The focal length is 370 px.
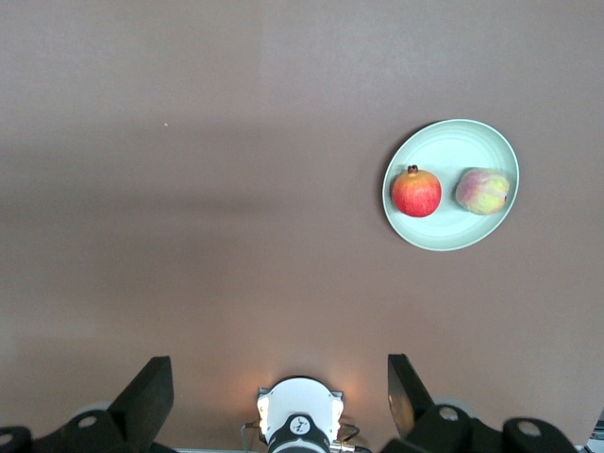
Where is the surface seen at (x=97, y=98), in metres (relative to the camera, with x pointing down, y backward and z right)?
(-0.209, -0.584, -0.333)

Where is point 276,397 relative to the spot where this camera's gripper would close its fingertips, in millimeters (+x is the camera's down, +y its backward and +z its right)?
(298, -603, -47)

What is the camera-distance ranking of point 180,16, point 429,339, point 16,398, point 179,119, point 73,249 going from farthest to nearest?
point 16,398
point 429,339
point 73,249
point 179,119
point 180,16

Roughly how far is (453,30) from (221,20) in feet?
1.13

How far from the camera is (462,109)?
0.58 meters

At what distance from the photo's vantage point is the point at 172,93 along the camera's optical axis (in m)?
0.58

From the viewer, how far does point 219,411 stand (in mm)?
829

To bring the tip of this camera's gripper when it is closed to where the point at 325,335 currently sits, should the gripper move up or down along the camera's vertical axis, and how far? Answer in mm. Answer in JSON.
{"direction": "down", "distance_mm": 159}

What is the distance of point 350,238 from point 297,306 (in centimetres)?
17.5

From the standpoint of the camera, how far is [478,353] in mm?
751

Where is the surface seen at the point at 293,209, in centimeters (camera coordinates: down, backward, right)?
(-3.2, -64.7, -1.8)

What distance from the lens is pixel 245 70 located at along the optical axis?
56.5 centimetres

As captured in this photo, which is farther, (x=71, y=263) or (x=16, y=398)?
(x=16, y=398)

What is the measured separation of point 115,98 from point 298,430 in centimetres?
65.9

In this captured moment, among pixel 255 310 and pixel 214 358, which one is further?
pixel 214 358

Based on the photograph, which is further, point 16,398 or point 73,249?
point 16,398

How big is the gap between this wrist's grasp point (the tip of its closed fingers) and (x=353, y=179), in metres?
0.49

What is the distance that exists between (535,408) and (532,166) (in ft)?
1.82

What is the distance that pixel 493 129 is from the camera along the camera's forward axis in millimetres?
570

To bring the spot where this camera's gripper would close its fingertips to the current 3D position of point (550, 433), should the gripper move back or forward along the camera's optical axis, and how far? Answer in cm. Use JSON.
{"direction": "back", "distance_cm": 7.2}

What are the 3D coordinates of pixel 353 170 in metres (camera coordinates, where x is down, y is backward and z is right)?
(-0.098, -0.619, 0.083)

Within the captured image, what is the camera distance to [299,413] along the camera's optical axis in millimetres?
709

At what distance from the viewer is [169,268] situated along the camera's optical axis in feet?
2.28

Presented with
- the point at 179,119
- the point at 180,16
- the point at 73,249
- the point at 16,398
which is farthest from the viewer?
the point at 16,398

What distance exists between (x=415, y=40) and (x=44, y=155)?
635mm

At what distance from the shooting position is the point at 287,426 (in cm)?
68.9

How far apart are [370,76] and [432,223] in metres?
0.27
